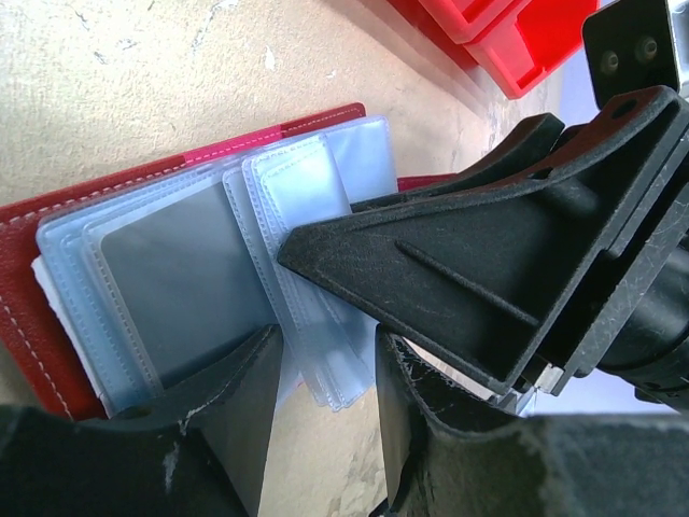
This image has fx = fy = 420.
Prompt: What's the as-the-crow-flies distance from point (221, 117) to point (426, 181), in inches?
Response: 4.3 inches

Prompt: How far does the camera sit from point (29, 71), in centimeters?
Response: 9.1 centimeters

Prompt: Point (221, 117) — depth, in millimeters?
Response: 134 millimeters

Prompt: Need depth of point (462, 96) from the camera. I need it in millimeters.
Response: 306 millimeters

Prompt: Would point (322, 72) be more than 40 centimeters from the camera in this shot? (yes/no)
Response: no

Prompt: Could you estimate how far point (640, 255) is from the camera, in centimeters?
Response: 12.3 centimeters

